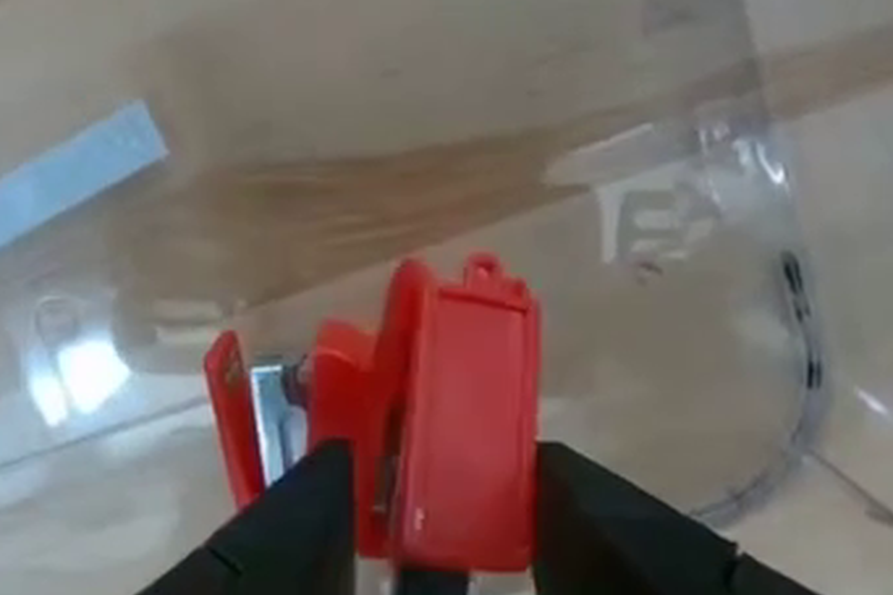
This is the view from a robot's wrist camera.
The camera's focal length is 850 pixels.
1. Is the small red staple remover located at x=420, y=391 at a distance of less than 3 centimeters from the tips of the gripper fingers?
yes
